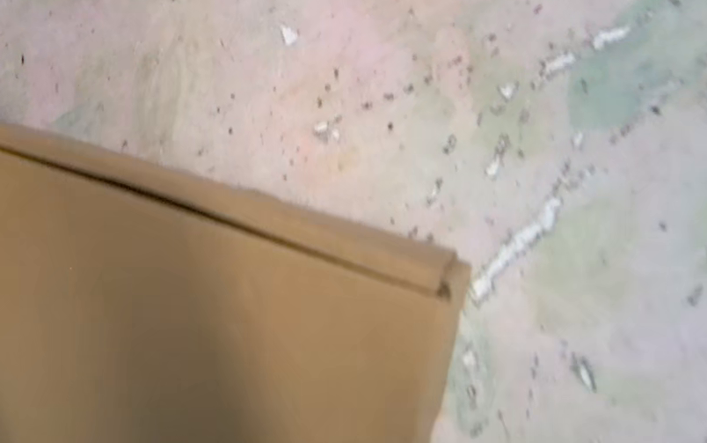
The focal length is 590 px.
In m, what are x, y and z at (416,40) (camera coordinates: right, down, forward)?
(0.016, -0.049, 0.179)

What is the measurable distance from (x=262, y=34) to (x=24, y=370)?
0.394 ft

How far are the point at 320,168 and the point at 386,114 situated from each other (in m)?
0.025

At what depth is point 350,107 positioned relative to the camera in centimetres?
18.4

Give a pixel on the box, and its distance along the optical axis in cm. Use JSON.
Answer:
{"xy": [166, 396], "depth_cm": 14.6}

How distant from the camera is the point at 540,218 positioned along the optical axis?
17.6cm

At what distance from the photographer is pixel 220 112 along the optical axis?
0.630 feet

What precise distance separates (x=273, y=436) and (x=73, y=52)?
149mm

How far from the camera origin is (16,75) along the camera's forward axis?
0.208 m

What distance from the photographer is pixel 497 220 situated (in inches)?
7.01

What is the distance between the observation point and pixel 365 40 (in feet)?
0.597

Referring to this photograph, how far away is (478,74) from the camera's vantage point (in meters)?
0.177

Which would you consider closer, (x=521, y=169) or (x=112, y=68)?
(x=521, y=169)

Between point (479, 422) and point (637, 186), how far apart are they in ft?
0.231

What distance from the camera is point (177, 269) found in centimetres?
14.2

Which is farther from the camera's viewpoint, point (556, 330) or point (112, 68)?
point (112, 68)

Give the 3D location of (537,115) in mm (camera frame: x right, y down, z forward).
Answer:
(46, -26, 175)
